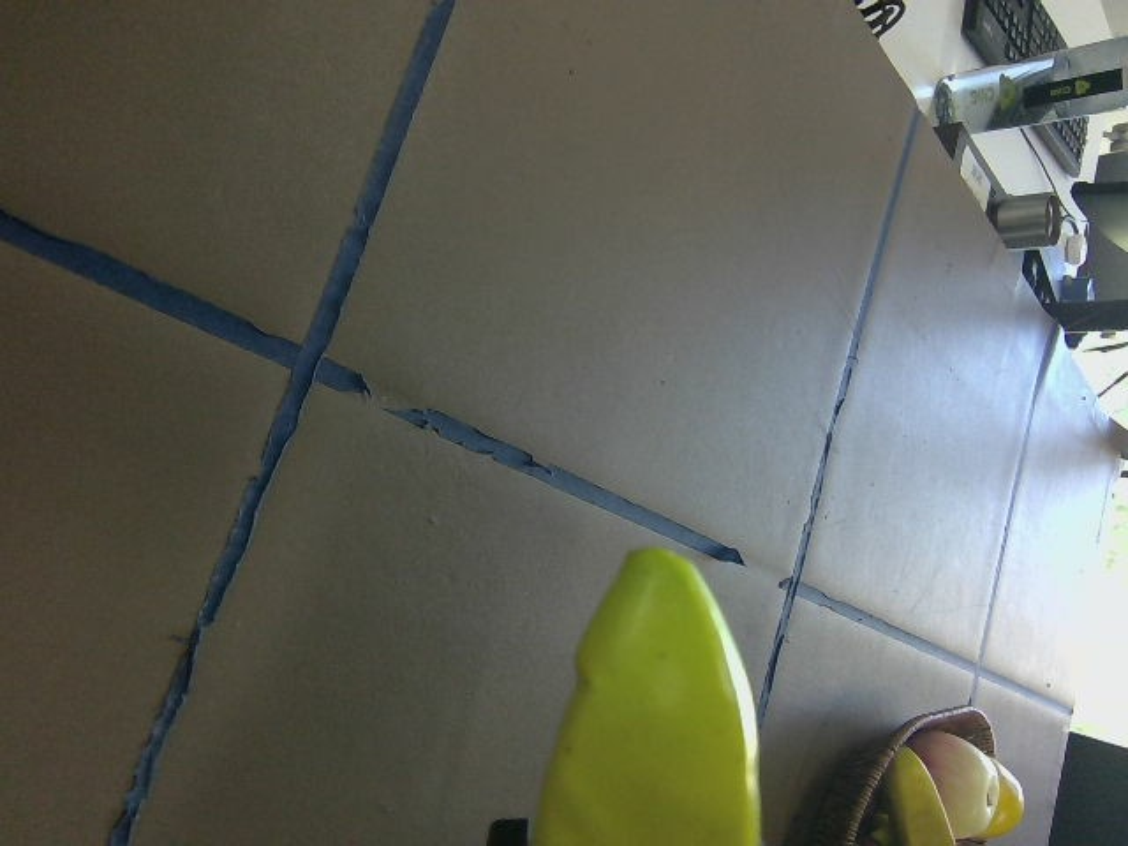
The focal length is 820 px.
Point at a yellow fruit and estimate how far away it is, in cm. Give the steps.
Location: (910, 788)
Opposite edges: (890, 808), (936, 793)
Size in pixels = sqrt((936 - 890)^2 + (808 - 793)^2) = 48 px
True size ≈ 3.7 cm
Distance = focal length * true size / size in pixels = 820 * 3.7 / 48 = 63.2 cm
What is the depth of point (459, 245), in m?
0.363
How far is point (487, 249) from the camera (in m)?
0.373
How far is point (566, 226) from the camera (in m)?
0.406
